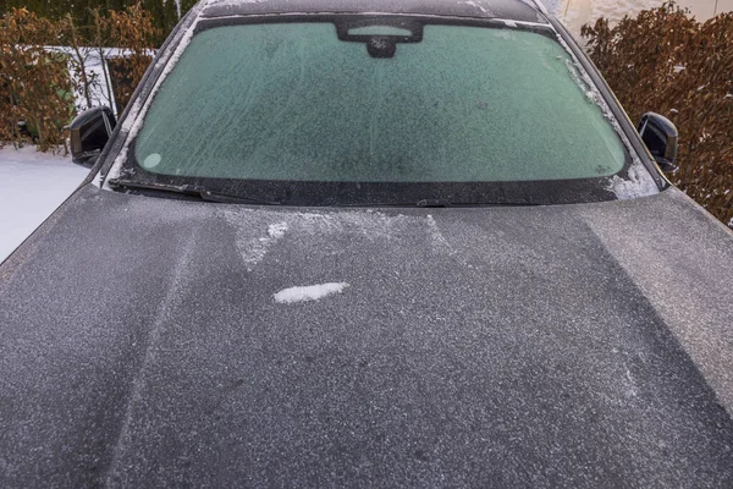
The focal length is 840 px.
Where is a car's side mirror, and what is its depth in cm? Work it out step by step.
Position in the image: (91, 135)
Edge pixels: (77, 163), (104, 106)
Apparent size = √((104 - 77)² + (163 - 106)²) = 63 px
Real size ≈ 17.7 cm
Depth = focal length · real size / apparent size = 840 · 17.7 / 63 = 236.0 cm
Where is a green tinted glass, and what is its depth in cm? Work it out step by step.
Position in the image: (374, 108)
Edge pixels: (150, 108), (609, 122)
Apparent size = √((609 - 150)² + (122 - 108)²) = 459 px
Real size ≈ 122.8 cm
Depth = focal length · real size / apparent size = 840 · 122.8 / 459 = 224.7 cm
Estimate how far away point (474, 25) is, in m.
2.456
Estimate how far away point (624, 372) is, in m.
1.630
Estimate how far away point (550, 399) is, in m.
1.567
